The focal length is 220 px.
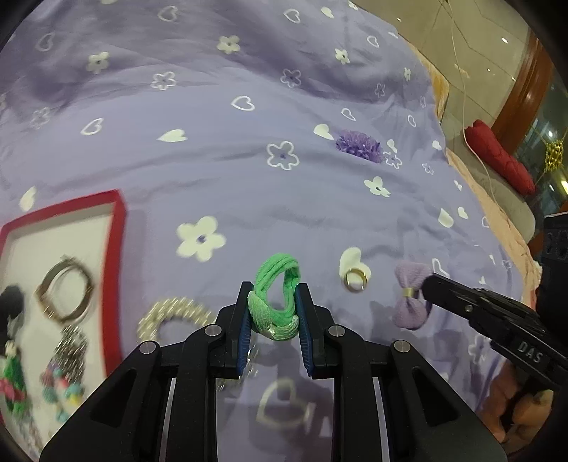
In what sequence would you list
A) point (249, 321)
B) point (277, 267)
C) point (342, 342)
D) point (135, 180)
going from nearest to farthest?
point (342, 342), point (249, 321), point (277, 267), point (135, 180)

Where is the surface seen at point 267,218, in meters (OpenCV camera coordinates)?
(-0.007, -0.014, 0.209)

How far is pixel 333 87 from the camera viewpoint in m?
0.39

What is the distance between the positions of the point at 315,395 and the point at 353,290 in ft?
0.33

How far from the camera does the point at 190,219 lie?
0.19 meters

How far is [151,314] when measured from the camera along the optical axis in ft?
0.43

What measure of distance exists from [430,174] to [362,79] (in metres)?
0.31

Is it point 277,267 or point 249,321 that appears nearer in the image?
point 249,321

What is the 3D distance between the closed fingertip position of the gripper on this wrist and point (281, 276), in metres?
0.05

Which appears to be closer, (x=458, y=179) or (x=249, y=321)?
(x=249, y=321)

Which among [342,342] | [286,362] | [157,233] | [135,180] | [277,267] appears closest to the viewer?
[342,342]

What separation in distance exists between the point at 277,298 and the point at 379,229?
151 millimetres

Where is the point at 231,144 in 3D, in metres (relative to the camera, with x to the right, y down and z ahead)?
(-0.052, -0.110, 0.252)

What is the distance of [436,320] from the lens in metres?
0.17

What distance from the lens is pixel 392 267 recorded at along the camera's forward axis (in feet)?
0.69

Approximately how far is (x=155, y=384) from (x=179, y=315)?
91 millimetres

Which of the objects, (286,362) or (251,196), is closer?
(286,362)

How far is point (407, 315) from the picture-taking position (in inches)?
5.10

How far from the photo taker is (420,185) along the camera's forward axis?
320 mm

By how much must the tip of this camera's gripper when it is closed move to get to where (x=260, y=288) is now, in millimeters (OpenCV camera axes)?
(-7, -7, -22)

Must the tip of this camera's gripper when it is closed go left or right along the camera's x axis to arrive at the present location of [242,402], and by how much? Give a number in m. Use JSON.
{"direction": "left", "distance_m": 0.021}

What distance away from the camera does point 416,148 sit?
496mm

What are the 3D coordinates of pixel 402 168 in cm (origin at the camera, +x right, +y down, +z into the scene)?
(24.4, -12.3, 35.4)

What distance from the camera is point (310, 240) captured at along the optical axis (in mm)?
207

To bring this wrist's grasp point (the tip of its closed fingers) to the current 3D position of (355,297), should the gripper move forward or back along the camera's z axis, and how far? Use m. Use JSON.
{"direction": "forward", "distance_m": 0.053}

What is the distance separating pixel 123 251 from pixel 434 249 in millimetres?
367

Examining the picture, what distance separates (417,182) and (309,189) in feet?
0.76
